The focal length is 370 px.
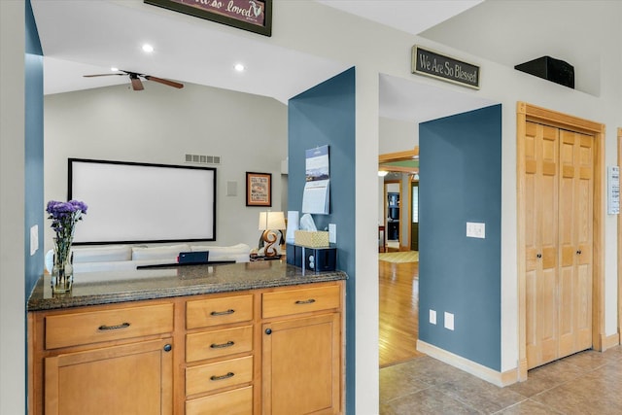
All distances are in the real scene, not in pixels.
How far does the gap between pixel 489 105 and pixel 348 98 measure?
135 centimetres

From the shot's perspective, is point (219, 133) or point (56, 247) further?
point (219, 133)

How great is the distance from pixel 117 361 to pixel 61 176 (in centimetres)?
630

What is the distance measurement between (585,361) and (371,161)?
9.38 ft

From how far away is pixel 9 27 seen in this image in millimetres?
1292

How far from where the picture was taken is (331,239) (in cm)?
243

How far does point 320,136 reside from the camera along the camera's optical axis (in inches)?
101

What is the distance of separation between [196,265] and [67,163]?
219 inches

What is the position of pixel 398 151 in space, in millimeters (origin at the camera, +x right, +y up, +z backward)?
(1378, 883, -5855)

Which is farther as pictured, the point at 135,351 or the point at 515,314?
the point at 515,314

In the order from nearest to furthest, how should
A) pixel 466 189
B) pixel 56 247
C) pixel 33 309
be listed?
1. pixel 33 309
2. pixel 56 247
3. pixel 466 189

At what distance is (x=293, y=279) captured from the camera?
2088 millimetres

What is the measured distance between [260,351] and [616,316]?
12.5 feet

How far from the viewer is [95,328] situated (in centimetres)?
160

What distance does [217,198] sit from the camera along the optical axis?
794cm

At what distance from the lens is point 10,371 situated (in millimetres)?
1275

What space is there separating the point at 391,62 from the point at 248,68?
2.93ft

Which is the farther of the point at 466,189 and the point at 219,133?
the point at 219,133

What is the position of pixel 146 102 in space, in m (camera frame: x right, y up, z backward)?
(-3.23, 2.06, -7.32)

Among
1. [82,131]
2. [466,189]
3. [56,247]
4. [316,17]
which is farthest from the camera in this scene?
[82,131]

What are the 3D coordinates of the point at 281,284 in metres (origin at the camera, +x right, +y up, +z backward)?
(-0.16, -0.42, -2.05)

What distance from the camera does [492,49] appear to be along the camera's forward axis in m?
3.86

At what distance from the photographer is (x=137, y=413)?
1696 millimetres
